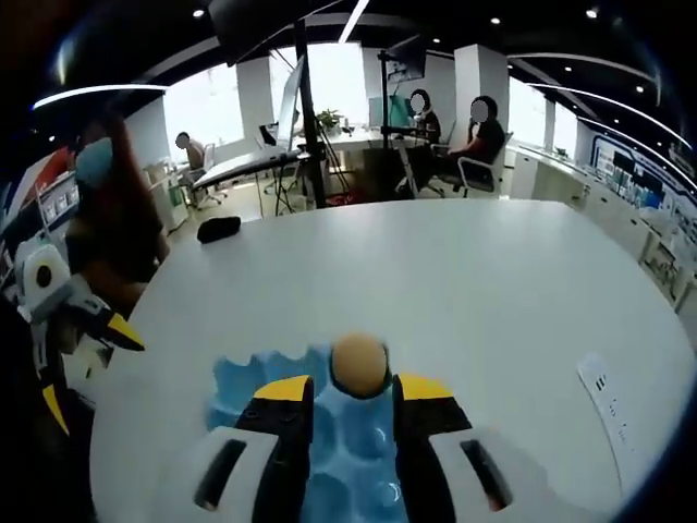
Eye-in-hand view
Along the camera's viewing axis, the spot at <396, 254> is 31.9 centimeters out.
Measured from the camera, the spot at <185, 211> is 270.3 centimeters away.
Along the camera's viewing axis, the spot at <306, 362> is 16.1 centimeters out.
From the viewpoint of this photo, the spot at <512, 365> is 16.5 centimeters away.
The spot at <482, 381> lies at roughly 15.9 centimeters from the camera.
In this image, the depth of the spot at <314, 125> is roughly 56.4 centimeters.
Along the camera's viewing axis, the spot at <484, 241> is 33.8 centimeters out.
